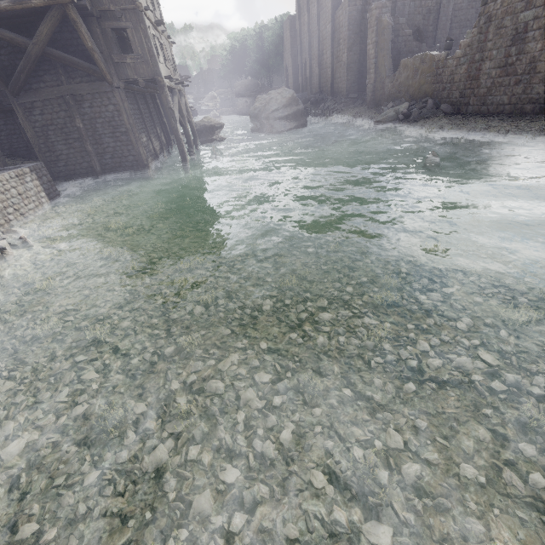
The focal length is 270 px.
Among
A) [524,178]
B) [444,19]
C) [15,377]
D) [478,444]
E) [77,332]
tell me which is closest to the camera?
[478,444]

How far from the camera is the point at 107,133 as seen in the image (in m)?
14.8

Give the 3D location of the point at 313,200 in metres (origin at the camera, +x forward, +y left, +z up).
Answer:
(10.41, -1.58, 2.75)

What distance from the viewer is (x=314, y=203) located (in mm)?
10172

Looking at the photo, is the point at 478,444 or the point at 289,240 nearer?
the point at 478,444

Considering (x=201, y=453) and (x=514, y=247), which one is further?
(x=514, y=247)

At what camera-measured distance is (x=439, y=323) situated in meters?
4.58

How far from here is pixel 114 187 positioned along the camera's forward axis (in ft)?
46.2

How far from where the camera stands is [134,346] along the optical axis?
4746mm

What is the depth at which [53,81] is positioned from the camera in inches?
530

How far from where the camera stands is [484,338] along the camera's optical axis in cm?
421

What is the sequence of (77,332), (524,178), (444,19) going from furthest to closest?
(444,19)
(524,178)
(77,332)

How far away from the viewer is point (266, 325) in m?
4.93

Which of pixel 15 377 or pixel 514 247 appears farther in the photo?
pixel 514 247

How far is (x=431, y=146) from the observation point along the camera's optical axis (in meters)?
14.2

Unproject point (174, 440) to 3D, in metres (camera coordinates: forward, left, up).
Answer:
(3.35, 1.20, -2.07)

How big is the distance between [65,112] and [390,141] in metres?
18.1

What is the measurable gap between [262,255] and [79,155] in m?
14.5

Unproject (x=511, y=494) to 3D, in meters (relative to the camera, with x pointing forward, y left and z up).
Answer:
(2.67, -2.34, -2.17)

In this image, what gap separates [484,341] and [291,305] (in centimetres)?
312

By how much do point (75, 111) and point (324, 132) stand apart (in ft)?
58.0

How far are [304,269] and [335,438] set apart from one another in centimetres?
372

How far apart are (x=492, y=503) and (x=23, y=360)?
6.67m
